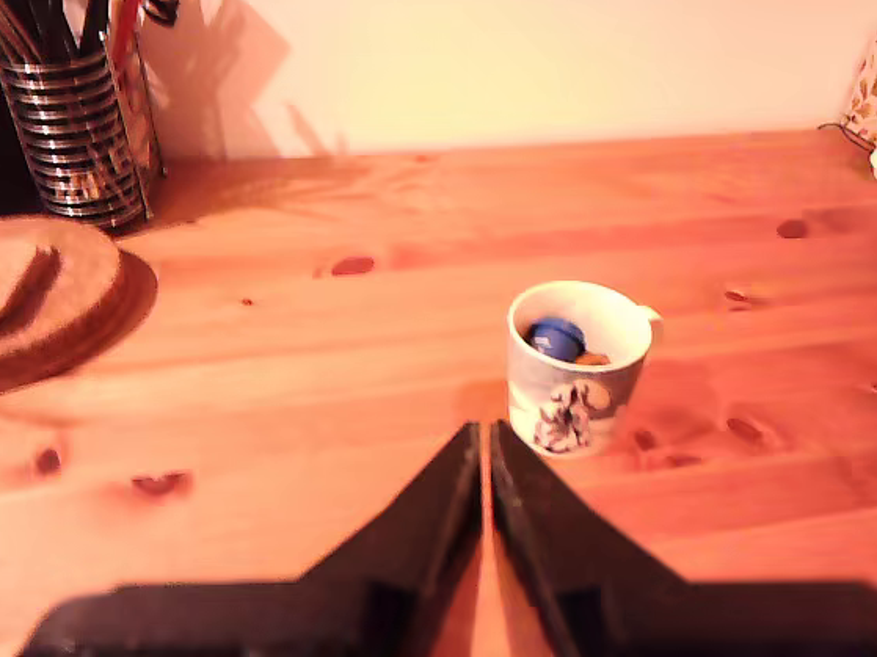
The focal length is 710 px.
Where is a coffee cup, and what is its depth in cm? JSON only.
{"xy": [576, 377], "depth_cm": 38.8}
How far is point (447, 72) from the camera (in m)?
0.732
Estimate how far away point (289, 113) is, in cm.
72.8
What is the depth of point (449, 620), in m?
0.084
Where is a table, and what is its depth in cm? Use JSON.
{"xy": [295, 377], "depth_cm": 48.7}
